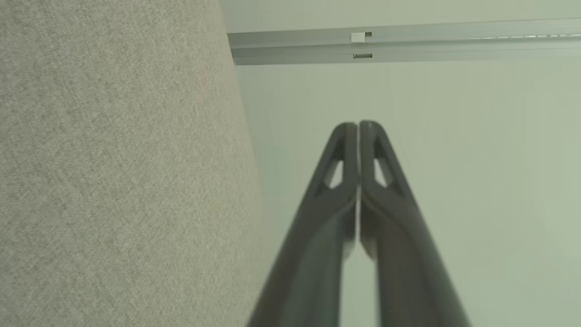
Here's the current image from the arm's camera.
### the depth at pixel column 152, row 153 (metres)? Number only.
0.266

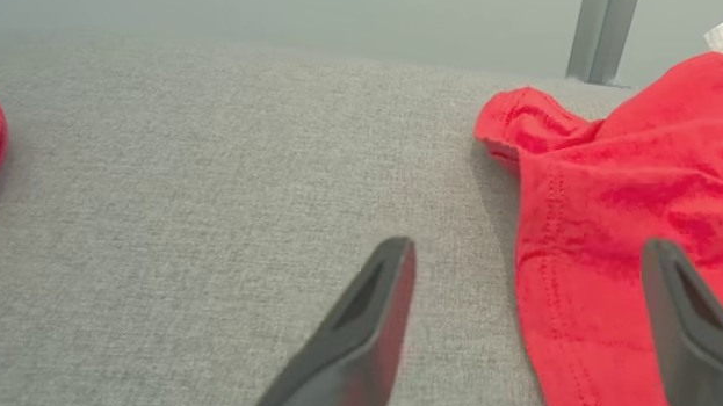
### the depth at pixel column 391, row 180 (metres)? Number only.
0.270

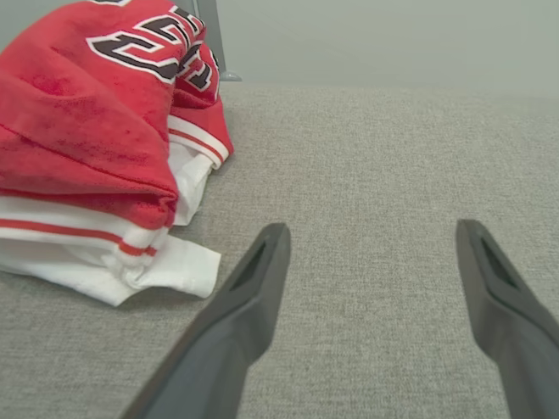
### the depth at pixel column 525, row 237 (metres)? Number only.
0.218

